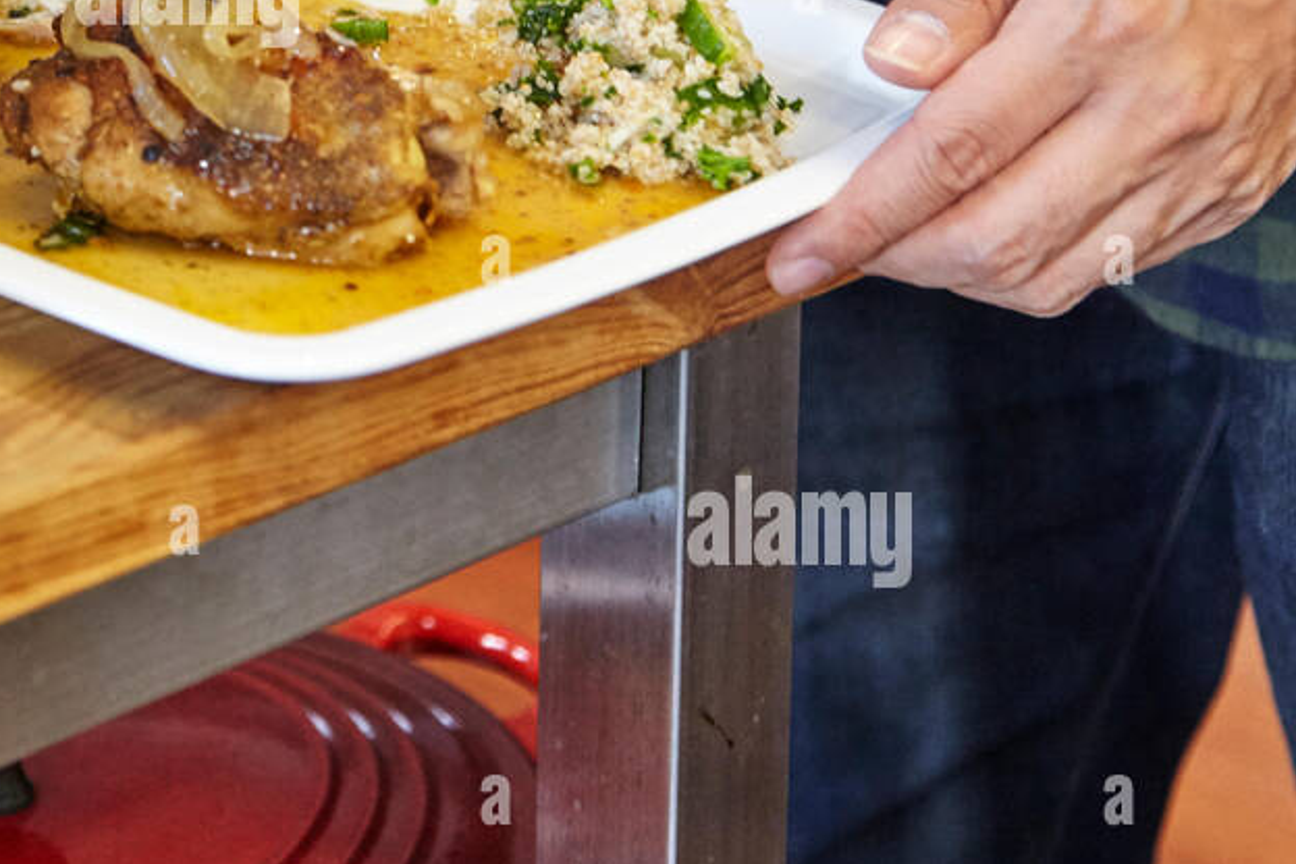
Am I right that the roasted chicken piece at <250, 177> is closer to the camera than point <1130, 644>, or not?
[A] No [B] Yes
[B] Yes
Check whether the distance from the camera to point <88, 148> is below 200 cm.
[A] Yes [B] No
[A] Yes
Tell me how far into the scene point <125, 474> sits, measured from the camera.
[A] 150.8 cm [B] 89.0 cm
[B] 89.0 cm
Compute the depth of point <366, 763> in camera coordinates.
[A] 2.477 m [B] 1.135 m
[B] 1.135 m
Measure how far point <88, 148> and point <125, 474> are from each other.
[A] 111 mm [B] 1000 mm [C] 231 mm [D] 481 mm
[A] 111 mm
